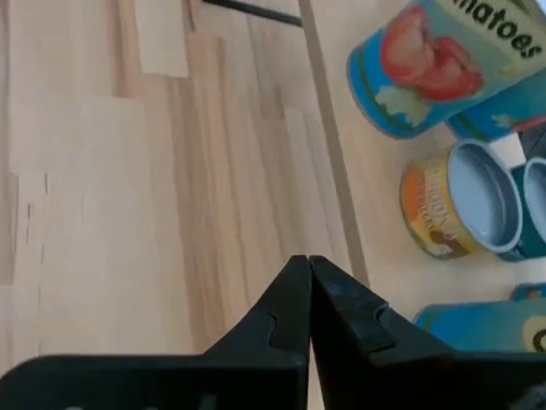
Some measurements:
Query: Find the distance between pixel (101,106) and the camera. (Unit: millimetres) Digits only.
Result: 308
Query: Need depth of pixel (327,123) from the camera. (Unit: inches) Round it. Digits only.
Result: 9
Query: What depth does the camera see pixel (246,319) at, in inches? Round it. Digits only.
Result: 3
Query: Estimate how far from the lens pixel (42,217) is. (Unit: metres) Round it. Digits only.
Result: 0.27
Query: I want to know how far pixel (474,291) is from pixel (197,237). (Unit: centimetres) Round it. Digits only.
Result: 20
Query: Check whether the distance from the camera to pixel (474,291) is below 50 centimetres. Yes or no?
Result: Yes.
